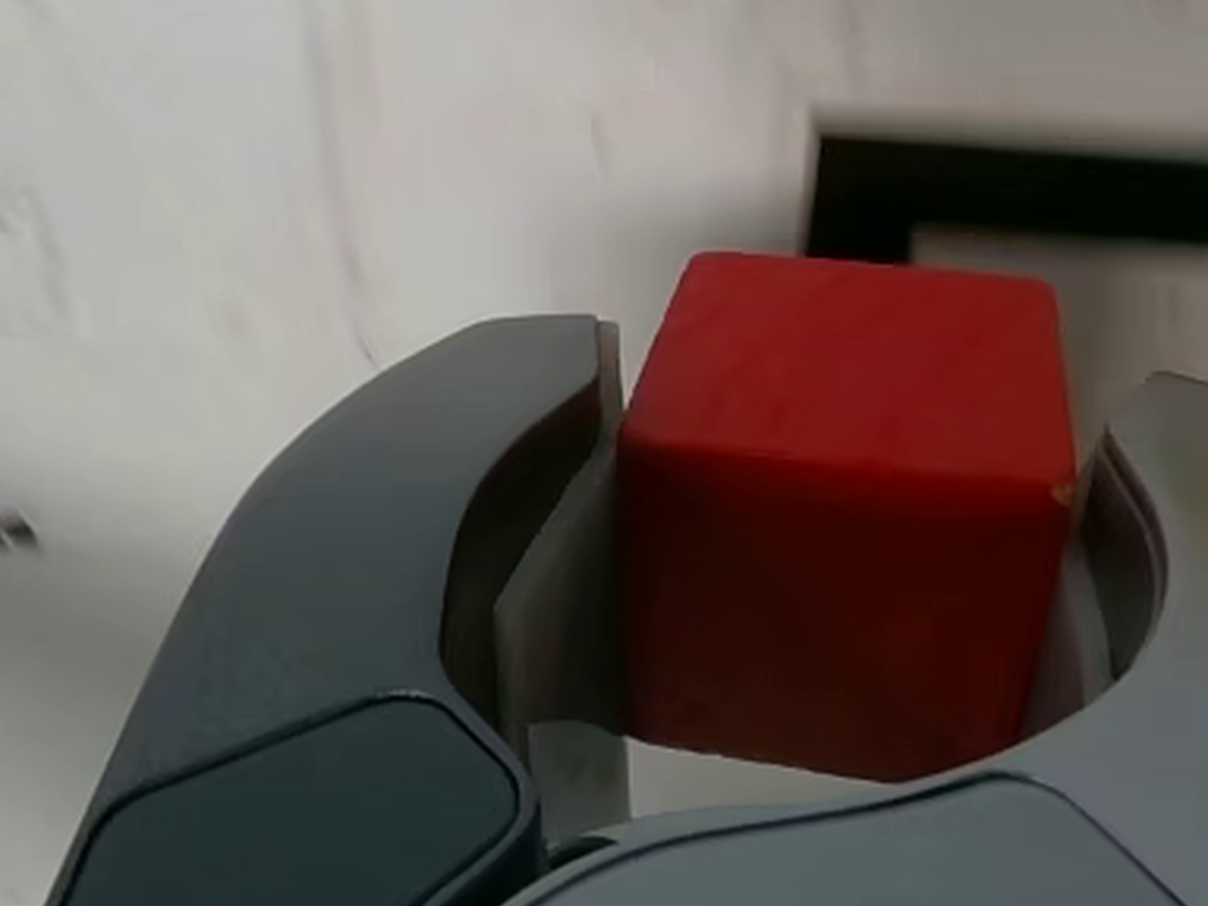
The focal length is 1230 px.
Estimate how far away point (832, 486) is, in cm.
10.6
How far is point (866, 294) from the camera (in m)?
0.127
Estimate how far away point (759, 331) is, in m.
0.122
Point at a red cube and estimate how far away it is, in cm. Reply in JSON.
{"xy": [850, 508], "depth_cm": 10.6}
